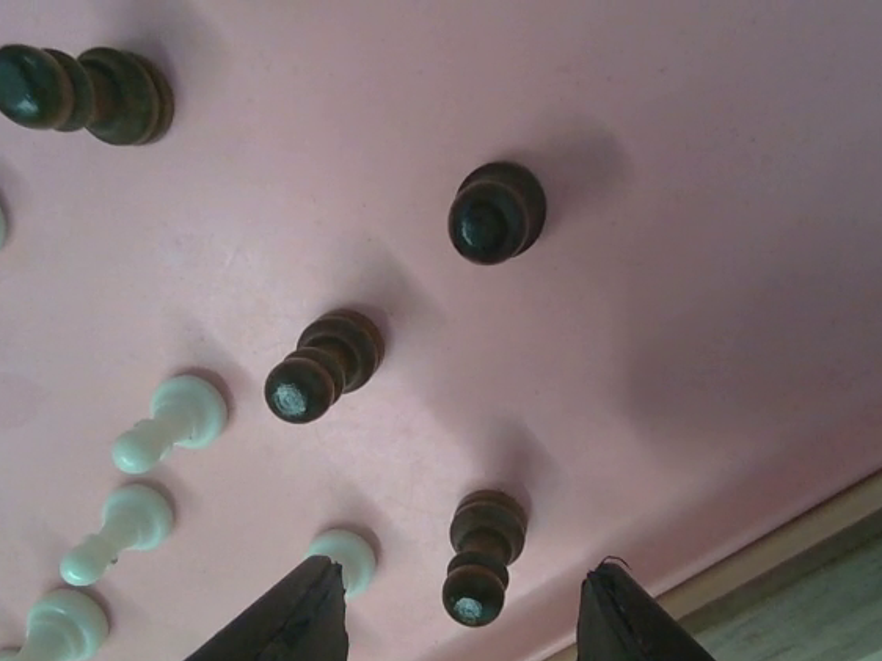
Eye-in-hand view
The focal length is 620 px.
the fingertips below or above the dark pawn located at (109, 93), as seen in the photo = Below.
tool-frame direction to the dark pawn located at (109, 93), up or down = Up.
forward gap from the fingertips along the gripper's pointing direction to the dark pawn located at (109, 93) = 4 cm.
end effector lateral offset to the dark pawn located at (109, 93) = Left 6 cm.
